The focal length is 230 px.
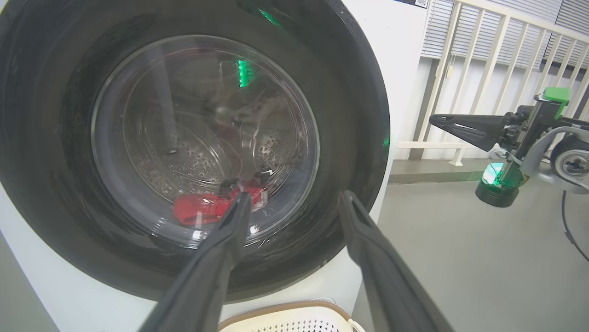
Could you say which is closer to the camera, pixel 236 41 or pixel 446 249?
pixel 236 41

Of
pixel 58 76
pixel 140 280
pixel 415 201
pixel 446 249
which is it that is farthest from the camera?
pixel 415 201

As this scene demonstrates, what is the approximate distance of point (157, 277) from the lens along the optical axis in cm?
31.6

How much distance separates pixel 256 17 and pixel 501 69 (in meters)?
1.792

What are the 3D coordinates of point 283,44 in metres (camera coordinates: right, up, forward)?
(-0.012, 0.134, 0.257)

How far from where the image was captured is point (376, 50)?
0.309 m

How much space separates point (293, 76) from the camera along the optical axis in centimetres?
28.2

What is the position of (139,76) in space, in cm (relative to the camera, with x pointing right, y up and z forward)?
(-19.3, 10.4, 27.2)

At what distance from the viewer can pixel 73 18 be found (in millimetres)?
195

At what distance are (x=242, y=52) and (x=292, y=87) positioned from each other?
3.08 inches

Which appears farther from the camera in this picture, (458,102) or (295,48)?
(458,102)

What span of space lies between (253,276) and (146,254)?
0.526 feet

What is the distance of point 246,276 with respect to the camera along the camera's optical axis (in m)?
0.349

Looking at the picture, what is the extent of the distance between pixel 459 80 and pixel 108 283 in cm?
176.7

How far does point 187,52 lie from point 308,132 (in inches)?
7.47

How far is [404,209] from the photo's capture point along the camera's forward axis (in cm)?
111.0

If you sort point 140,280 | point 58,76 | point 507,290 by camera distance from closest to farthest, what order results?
point 58,76, point 140,280, point 507,290

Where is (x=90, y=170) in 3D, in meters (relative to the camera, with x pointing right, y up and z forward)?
(-0.263, -0.013, 0.279)

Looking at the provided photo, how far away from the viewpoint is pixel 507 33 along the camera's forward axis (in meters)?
1.244

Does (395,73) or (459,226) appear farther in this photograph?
(459,226)

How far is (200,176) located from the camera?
39.6 centimetres

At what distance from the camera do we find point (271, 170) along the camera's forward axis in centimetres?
40.6

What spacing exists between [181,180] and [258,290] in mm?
223
